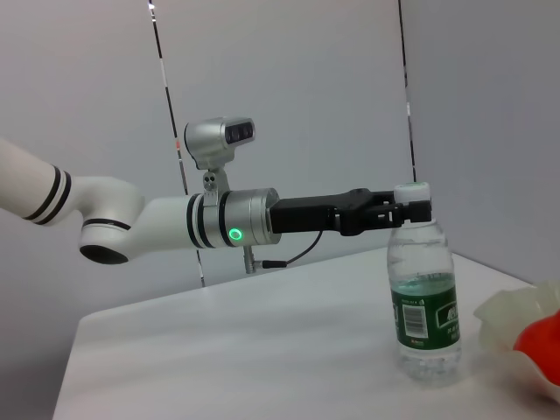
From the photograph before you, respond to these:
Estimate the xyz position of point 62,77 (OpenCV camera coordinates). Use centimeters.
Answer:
(-32.8, -19.7, 78.6)

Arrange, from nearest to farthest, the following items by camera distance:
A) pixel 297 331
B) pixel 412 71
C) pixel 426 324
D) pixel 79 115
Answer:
1. pixel 426 324
2. pixel 297 331
3. pixel 79 115
4. pixel 412 71

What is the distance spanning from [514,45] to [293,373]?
47.7 centimetres

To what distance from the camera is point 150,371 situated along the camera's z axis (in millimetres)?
600

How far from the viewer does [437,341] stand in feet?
1.636

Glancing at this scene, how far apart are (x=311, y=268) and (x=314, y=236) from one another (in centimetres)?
8.4

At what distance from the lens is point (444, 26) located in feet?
2.600

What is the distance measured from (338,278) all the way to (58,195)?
429mm

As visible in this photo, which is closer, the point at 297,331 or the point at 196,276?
the point at 297,331

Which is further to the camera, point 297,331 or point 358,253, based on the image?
point 358,253

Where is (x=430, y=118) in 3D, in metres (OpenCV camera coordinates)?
(0.238, -0.153, 0.878)

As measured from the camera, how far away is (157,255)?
0.875 metres

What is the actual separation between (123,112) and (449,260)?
55.0 cm

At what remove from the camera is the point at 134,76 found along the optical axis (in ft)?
2.667

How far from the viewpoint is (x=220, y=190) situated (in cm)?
55.1

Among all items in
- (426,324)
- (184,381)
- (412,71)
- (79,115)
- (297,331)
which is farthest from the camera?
(412,71)

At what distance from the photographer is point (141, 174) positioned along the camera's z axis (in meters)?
0.842

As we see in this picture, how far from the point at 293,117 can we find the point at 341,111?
0.086m

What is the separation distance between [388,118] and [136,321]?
0.535 meters

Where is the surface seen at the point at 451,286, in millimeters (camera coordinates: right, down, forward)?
(154, 70, 496)

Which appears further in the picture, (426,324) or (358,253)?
(358,253)

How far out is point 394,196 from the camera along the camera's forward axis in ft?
1.649

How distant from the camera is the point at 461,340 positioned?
1.869 ft
